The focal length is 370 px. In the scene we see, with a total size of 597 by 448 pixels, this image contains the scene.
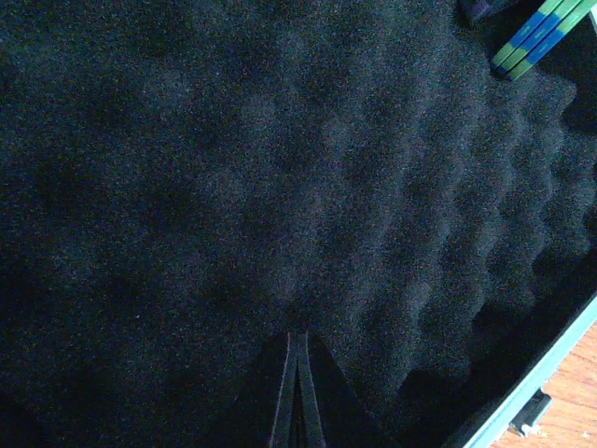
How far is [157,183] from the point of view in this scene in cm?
10.4

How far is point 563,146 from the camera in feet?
0.532

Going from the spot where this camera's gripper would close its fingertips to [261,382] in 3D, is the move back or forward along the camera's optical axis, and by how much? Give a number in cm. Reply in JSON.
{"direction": "back", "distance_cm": 2.9}

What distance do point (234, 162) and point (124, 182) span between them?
3.2 centimetres

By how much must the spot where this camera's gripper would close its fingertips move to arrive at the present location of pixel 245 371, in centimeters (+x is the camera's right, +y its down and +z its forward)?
(-1.5, 0.8, 1.0)

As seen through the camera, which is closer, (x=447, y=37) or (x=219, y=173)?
(x=219, y=173)

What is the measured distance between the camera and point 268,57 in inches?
4.70

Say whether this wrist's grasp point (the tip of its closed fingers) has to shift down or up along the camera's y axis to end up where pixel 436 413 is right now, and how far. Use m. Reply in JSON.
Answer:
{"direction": "down", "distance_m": 0.025}

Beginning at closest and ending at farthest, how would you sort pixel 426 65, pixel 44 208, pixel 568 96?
1. pixel 44 208
2. pixel 426 65
3. pixel 568 96

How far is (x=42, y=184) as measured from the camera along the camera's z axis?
0.094 metres

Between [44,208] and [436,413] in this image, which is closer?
[44,208]

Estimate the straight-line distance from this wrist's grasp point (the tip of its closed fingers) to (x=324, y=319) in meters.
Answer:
0.022

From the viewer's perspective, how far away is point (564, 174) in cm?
16.0

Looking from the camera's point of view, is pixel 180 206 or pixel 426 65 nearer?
pixel 180 206

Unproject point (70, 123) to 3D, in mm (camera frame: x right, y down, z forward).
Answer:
(-60, -28, 97)

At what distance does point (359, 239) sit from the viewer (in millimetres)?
124

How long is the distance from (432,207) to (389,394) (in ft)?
0.220

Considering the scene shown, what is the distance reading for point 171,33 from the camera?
0.108 meters

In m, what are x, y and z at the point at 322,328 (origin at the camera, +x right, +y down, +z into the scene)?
(0.009, 0.032, 0.114)

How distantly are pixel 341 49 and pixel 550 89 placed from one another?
0.102m

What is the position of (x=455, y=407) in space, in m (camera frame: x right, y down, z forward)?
(0.050, 0.057, 0.113)

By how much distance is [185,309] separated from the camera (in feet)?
0.341

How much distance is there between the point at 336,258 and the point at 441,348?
5.1 centimetres

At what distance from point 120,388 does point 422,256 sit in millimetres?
105

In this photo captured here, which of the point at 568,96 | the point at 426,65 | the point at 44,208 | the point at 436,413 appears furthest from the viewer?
the point at 568,96

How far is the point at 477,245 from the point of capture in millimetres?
142

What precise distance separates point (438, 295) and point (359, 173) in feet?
0.177
